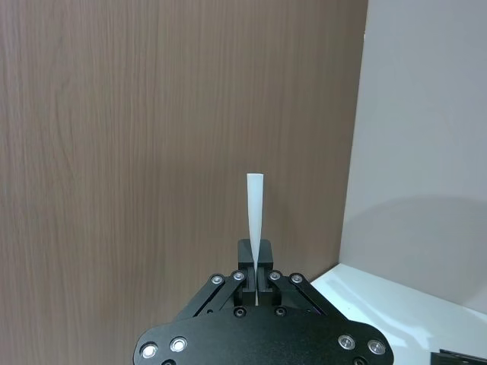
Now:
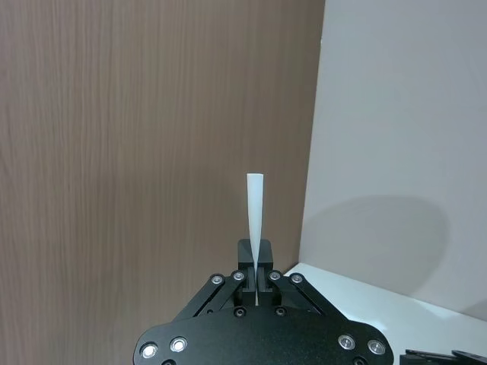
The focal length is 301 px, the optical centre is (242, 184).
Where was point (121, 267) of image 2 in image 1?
[163, 256]
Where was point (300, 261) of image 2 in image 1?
[340, 262]
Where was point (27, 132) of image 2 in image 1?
[85, 132]
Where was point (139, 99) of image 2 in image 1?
[182, 100]
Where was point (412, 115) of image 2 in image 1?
[463, 111]
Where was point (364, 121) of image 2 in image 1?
[410, 118]
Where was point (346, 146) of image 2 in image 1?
[389, 145]
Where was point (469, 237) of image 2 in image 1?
out of view
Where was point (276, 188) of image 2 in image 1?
[314, 187]
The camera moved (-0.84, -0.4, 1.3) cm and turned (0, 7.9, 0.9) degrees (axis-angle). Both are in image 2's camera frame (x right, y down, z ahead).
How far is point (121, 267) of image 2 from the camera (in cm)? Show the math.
In image 1: (163, 256)
Lens distortion: small
Without the rotation = (163, 256) rotated by (0, -7.9, -0.9) degrees = (118, 261)
Parallax in y = 261 - 267 = -6 px, too small to triangulate
Depth by eye ≈ 35.4 cm
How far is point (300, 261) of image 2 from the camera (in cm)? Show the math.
In image 1: (340, 262)
Lens distortion: small
Without the rotation = (340, 262) rotated by (0, -7.9, -0.9) degrees = (297, 258)
Parallax in x = 297 - 300 = -3 px, too small to triangulate
Depth by eye ≈ 83.6 cm
